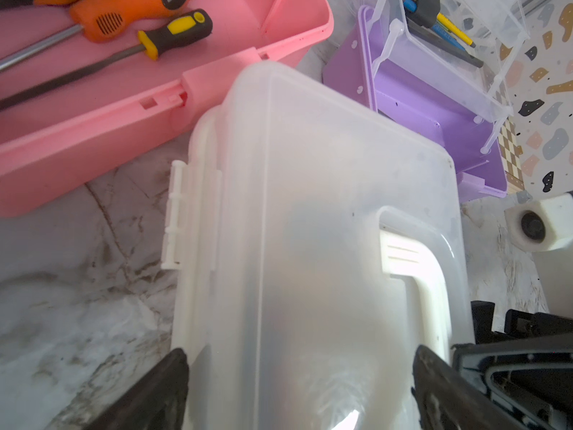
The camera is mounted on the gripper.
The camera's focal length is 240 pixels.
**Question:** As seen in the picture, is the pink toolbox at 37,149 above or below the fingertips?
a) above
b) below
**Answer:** a)

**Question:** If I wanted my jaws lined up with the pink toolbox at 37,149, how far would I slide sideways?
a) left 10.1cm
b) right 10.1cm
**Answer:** a)

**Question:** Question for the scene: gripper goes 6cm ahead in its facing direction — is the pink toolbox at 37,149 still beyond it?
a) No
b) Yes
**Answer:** a)

